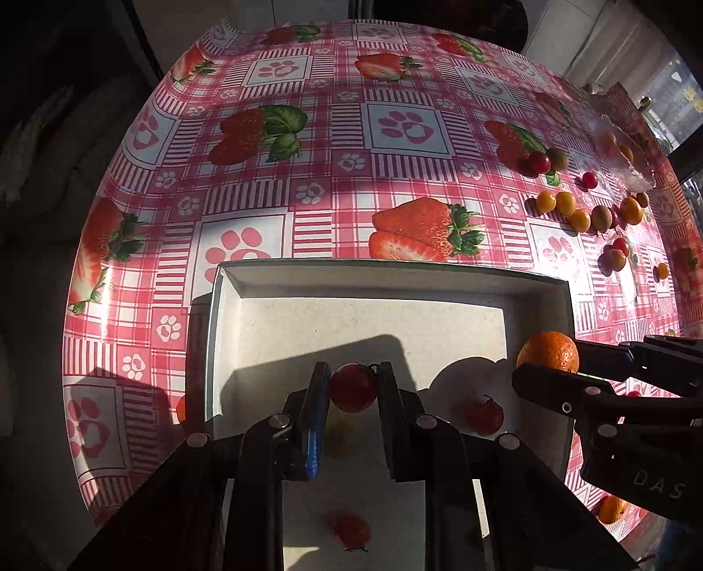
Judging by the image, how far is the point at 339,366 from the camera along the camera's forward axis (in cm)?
15.3

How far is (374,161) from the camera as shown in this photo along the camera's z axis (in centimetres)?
18.9

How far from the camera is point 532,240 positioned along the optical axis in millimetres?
182

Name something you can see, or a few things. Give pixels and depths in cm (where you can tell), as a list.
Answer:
- clear plastic bag (624,141)
- white cardboard tray (396,275): 14.4 cm
- red cherry tomato (354,388): 11.5 cm

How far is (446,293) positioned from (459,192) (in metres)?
0.086

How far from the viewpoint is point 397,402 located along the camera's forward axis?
90 mm

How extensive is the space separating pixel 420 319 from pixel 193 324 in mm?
146

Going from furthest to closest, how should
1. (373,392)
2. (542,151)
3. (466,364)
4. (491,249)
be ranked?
(542,151) → (491,249) → (466,364) → (373,392)

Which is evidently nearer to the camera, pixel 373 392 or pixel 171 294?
pixel 373 392

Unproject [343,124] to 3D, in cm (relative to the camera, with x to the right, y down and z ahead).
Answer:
(-0.8, -15.0, 19.8)

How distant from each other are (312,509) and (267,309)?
0.429 ft

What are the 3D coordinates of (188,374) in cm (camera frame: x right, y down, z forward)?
(-10.8, 4.9, 14.8)

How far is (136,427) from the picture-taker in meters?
0.130

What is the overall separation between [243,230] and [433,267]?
0.127 metres

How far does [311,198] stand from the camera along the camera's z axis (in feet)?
0.590

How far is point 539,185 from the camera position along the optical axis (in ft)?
0.646

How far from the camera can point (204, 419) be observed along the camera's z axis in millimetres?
143

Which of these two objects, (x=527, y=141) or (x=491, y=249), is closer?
(x=491, y=249)
